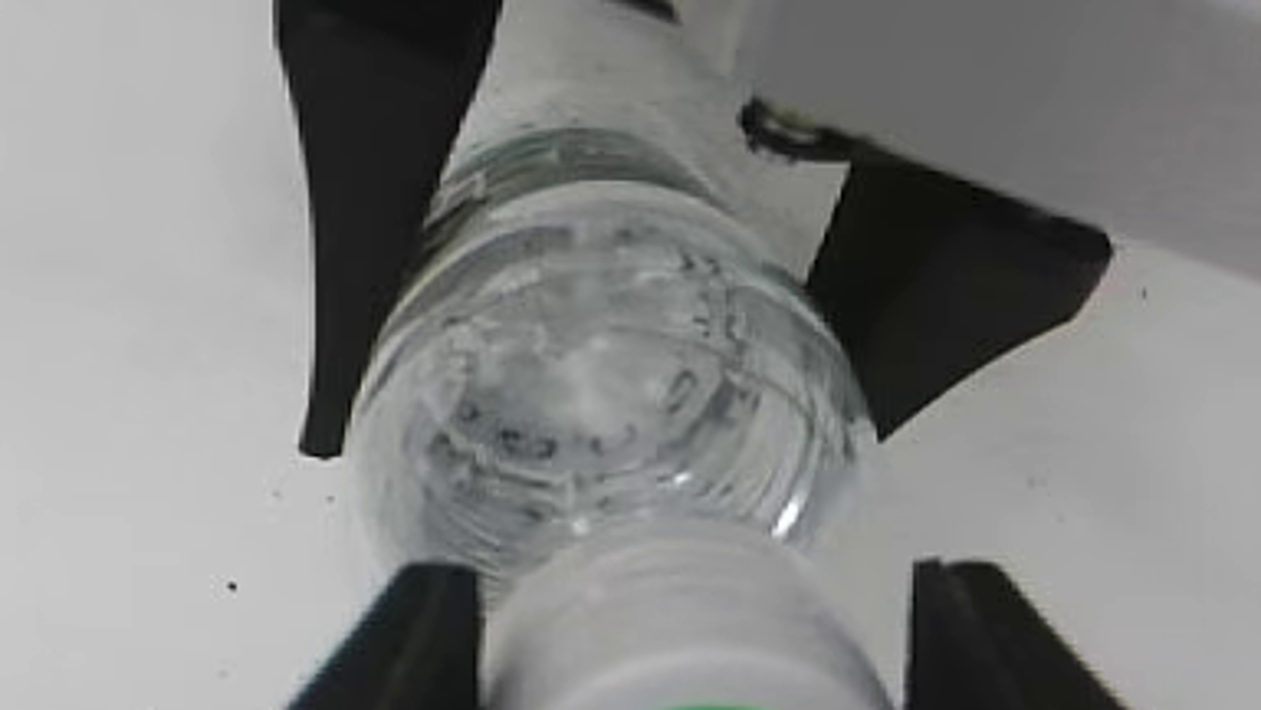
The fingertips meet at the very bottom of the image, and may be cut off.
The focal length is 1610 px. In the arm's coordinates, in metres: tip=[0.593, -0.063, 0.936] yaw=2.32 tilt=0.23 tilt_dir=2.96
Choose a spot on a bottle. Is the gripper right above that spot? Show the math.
Bottle: pixel (566, 402)
Going straight down, the gripper lands at: (701, 696)
Offset right in the image ≈ -0.004 m
Offset up in the image ≈ 0.008 m
Image right, in the arm's axes = (cos(yaw), sin(yaw)) = (cos(2.32), sin(2.32)) = (-0.681, 0.732)
Image up, in the arm's axes = (-sin(yaw), cos(yaw)) = (-0.732, -0.681)
Move = offset right × image right + offset up × image up = -0.004 × (-0.681, 0.732) + 0.008 × (-0.732, -0.681) = (-0.003, -0.008) m
Goal = tip + move = (0.593, -0.063) + (-0.003, -0.008) = (0.590, -0.071) m
Distance to move = √((-0.003)² + (-0.008)²) = 0.009 m
Lined up (within 0.02 m)? 0.009 < 0.02, so yes
